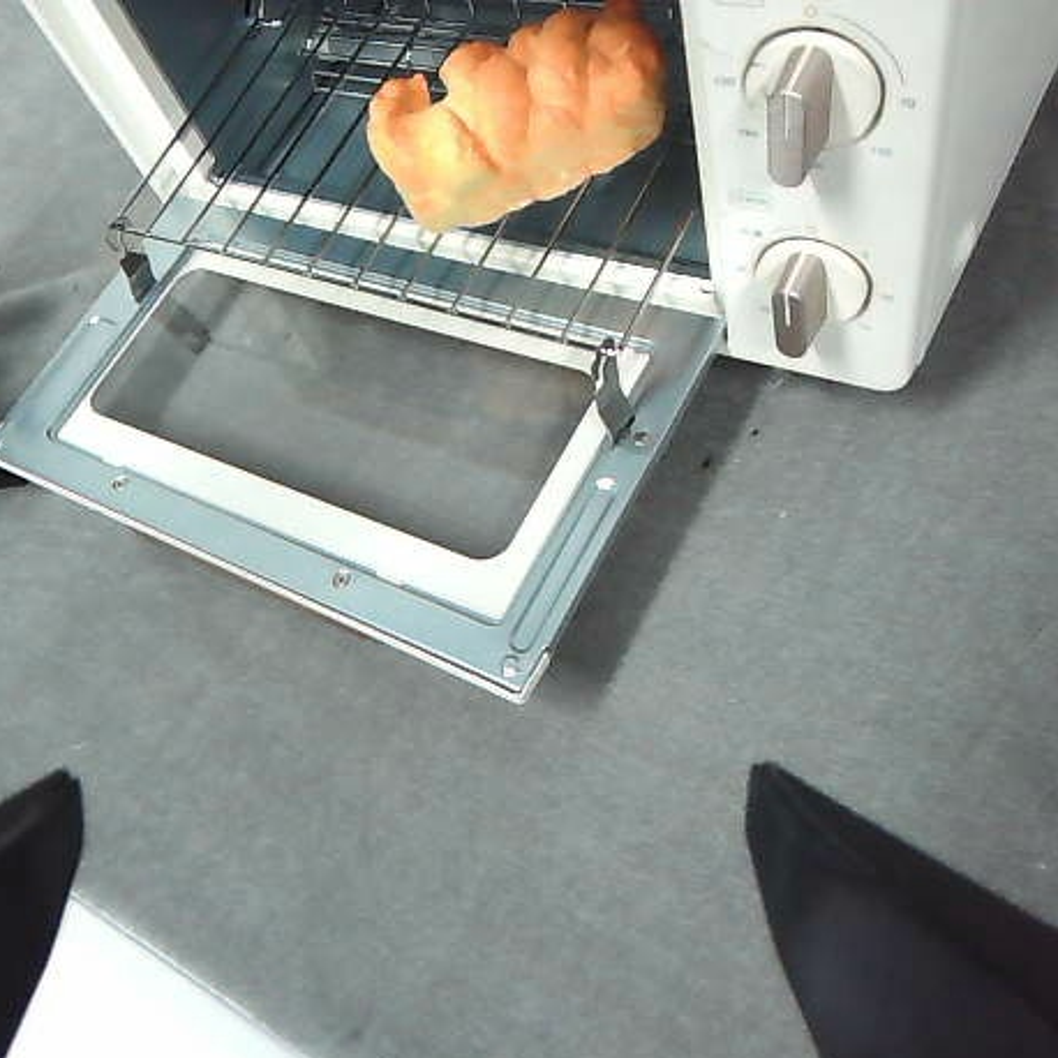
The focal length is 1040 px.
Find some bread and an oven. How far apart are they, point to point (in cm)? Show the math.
Bread: at (541, 114), depth ≈ 35.1 cm
Oven: at (391, 421), depth ≈ 46.5 cm
Offset in the image plane ≈ 10.3 cm
Depth offset = 46.5 - 35.1 = 11.4 cm
Distance = sqrt(offset in the image plane^2 + depth offset^2) = sqrt(10.3^2 + 11.4^2) = 15.4 cm
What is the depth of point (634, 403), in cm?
37.8
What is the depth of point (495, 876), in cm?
35.5
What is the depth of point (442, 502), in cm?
43.5
